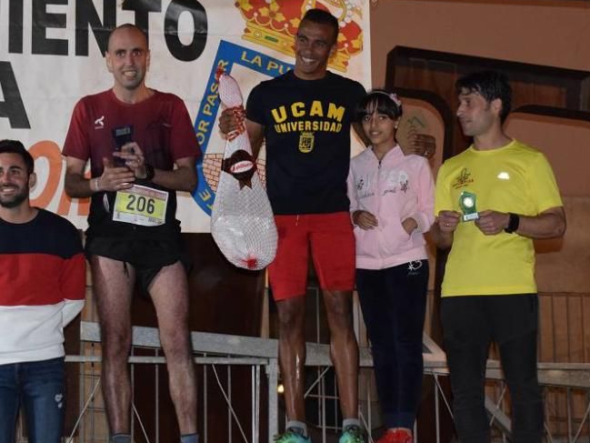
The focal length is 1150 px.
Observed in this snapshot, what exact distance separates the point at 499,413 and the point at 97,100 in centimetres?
373

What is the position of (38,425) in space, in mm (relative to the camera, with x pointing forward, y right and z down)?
(4849, -1078, 857)

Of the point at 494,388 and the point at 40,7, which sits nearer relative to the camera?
the point at 40,7

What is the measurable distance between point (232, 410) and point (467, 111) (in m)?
2.95

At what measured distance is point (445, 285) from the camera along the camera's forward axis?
4832 mm

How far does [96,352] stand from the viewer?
8.99m

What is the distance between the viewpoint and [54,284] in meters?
4.99

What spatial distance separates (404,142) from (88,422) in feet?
13.9

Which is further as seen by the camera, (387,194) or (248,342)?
(248,342)

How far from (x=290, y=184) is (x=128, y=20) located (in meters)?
2.05

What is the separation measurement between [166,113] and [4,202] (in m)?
0.81

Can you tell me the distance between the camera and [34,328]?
16.0 feet

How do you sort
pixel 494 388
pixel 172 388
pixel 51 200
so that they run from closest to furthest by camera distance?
pixel 172 388, pixel 51 200, pixel 494 388

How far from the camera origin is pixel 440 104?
6931 mm

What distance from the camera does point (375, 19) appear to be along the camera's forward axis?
10082mm

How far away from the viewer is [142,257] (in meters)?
4.96

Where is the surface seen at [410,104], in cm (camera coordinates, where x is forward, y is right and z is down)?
(957, 96, -97)

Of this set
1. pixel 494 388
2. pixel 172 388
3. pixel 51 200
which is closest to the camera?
pixel 172 388

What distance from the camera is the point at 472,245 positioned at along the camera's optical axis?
4.75 metres

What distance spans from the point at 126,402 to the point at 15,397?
472 mm

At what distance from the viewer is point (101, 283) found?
498cm

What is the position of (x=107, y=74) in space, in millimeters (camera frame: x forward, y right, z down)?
(6591, -1070, -841)

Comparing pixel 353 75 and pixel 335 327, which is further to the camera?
pixel 353 75
